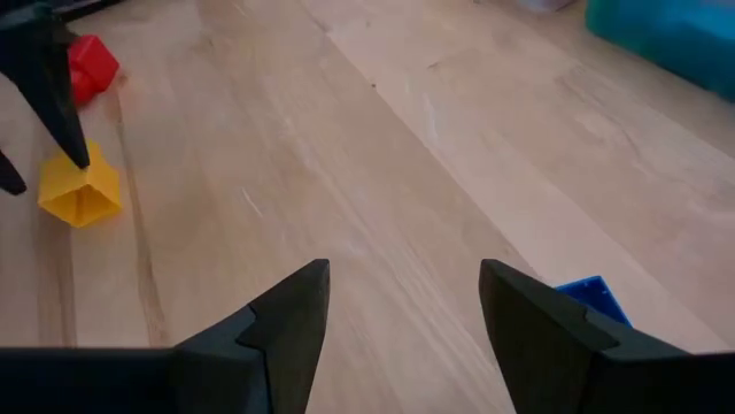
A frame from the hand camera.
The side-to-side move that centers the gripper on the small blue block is 87 mm right.
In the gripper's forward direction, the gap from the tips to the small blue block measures 47 mm.
